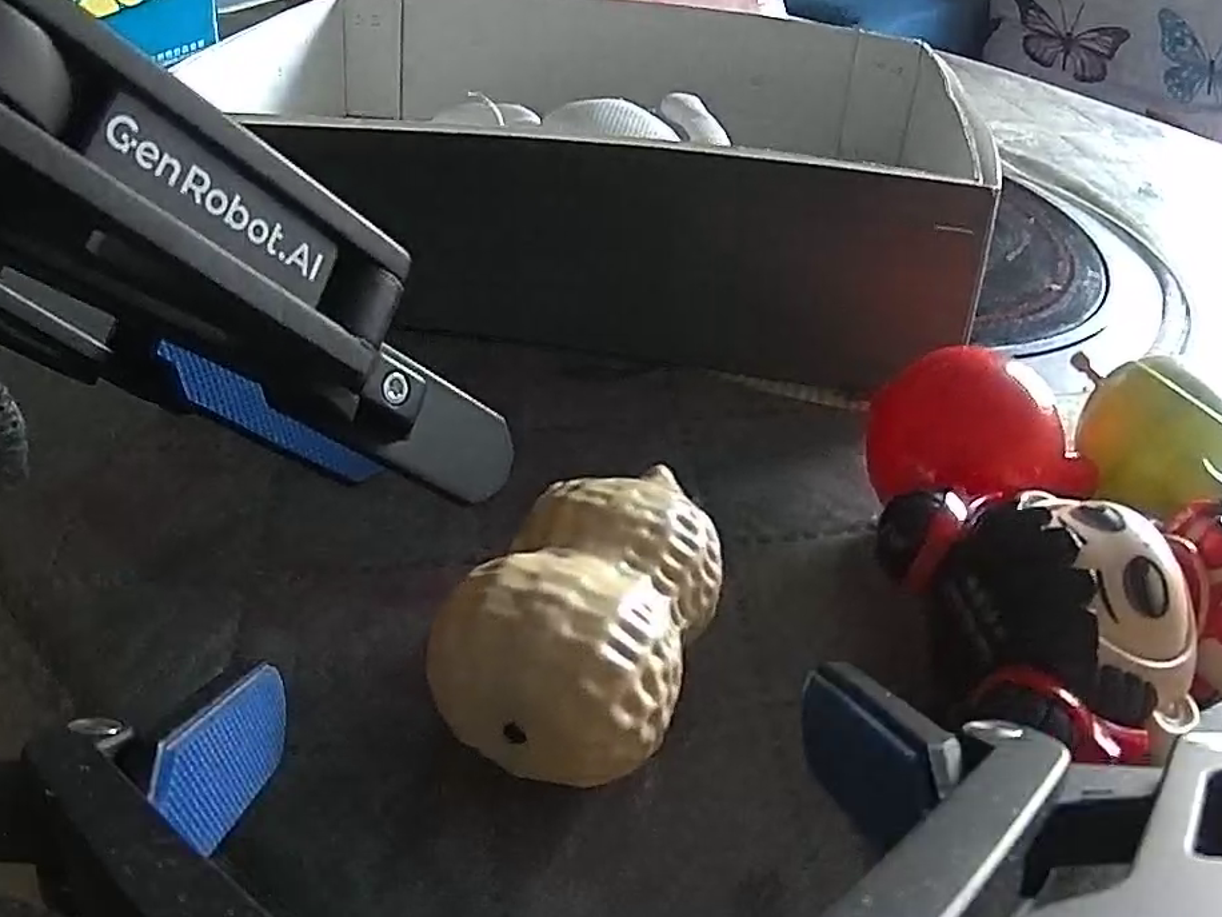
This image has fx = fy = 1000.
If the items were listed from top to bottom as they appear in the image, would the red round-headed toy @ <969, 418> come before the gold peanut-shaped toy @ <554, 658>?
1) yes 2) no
1
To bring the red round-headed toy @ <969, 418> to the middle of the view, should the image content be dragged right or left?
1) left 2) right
1
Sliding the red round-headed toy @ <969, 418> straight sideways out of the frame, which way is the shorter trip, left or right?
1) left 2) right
2
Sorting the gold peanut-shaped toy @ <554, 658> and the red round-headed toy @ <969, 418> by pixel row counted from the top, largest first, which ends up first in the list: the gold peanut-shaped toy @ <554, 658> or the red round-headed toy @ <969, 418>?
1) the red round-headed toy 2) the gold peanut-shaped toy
2
